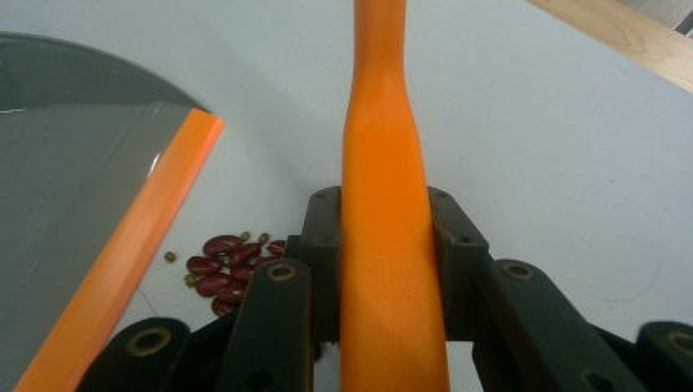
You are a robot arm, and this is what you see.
Which object lies further away from the lens, the handle near 386,196 or the lip near 123,262?
Answer:
Probably the lip.
Depth check: is the beans near 213,285 in front of pixel 345,49 from the camera's point of view? Write 1 for yes and 0 for no.
Answer:
1
Compared with pixel 397,343, is pixel 134,79 closer to the camera? Write 1 for yes and 0 for no.
Answer:
0
